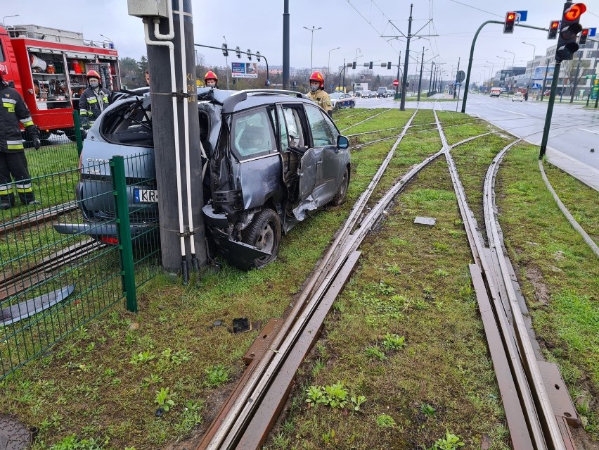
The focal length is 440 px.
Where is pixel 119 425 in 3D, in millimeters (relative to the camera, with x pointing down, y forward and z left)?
(1249, 2730, 1124)

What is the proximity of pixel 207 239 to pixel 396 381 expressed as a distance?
97.7 inches

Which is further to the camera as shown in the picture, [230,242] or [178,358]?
[230,242]

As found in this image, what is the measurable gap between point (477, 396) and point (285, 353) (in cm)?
139

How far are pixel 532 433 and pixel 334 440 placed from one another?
1.20 m

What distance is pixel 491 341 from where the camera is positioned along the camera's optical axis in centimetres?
354

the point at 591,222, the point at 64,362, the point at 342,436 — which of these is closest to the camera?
the point at 342,436

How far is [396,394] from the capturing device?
304cm

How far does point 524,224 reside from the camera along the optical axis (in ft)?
21.8

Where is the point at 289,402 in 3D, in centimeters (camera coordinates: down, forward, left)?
(120, 296, 7)

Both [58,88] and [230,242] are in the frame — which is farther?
[58,88]

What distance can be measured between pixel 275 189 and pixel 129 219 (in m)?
1.58

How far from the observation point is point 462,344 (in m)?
3.58

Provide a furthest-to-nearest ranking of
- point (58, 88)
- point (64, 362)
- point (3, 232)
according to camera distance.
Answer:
point (58, 88)
point (3, 232)
point (64, 362)

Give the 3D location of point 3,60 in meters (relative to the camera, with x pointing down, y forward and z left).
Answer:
(-4.76, 12.68, 8.55)

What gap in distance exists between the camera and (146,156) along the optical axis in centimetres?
442

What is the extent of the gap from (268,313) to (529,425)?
220 cm

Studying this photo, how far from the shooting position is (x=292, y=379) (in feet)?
10.2

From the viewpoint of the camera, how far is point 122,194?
371 centimetres

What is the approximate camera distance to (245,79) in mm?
61281

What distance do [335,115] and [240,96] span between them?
23.1m

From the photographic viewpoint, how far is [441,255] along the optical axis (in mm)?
5418

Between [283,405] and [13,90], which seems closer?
[283,405]
